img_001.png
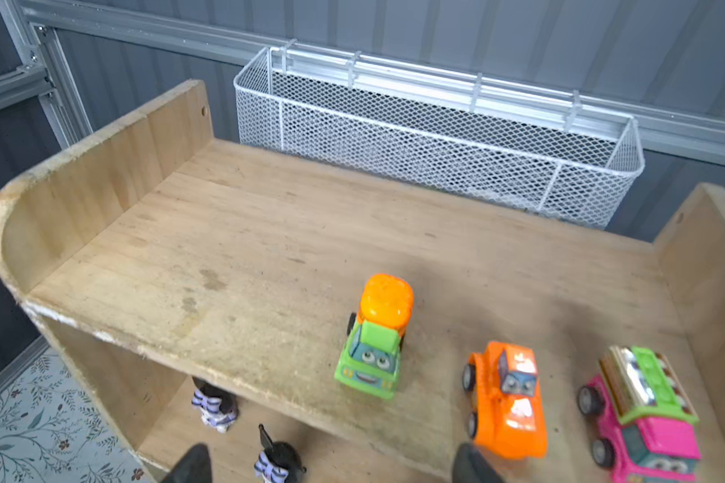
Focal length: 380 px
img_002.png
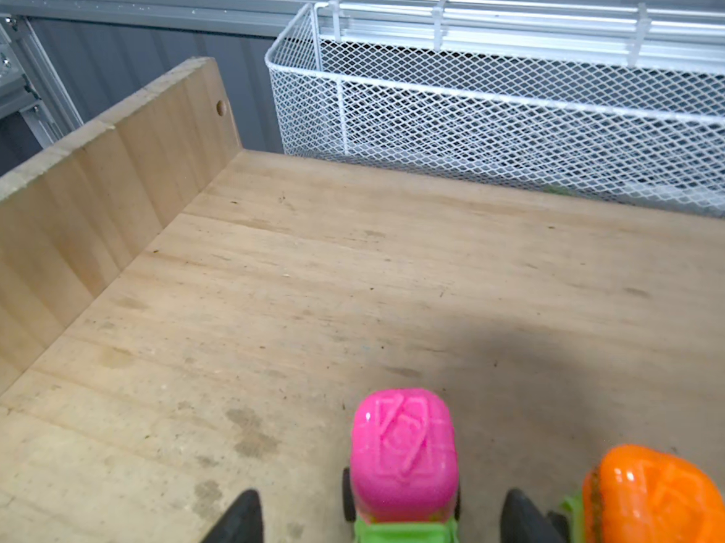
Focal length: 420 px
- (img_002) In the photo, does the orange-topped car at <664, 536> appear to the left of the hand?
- Nope.
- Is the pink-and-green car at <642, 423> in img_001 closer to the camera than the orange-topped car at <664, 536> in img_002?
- Nope.
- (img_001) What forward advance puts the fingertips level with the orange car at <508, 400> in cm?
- 5.4 centimetres.
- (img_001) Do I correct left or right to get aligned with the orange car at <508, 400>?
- Right.
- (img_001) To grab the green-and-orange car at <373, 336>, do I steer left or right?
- Right.
